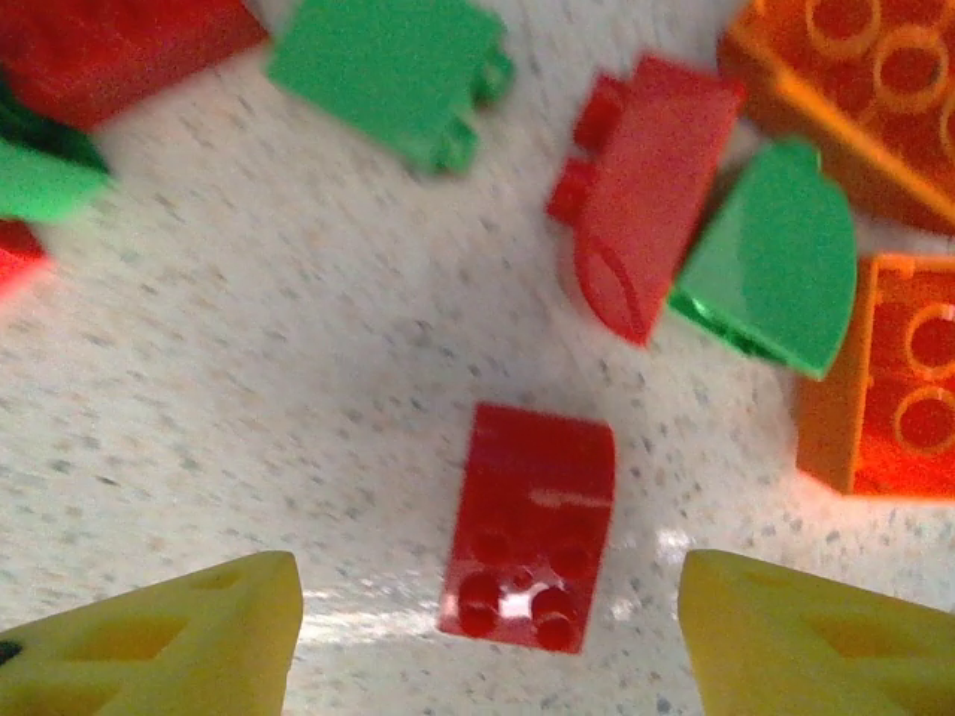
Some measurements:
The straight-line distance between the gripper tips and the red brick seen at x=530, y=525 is 28 millimetres.
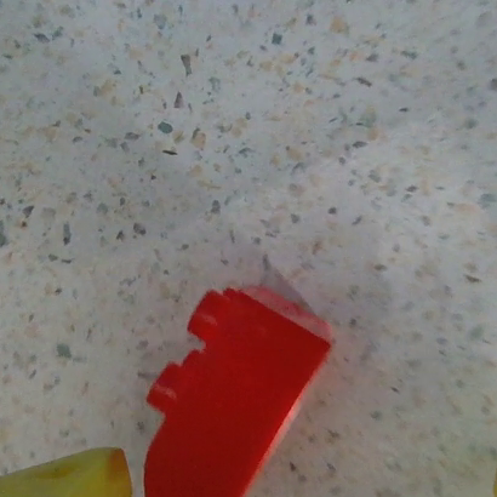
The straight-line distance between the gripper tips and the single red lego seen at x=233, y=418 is 22 millimetres.
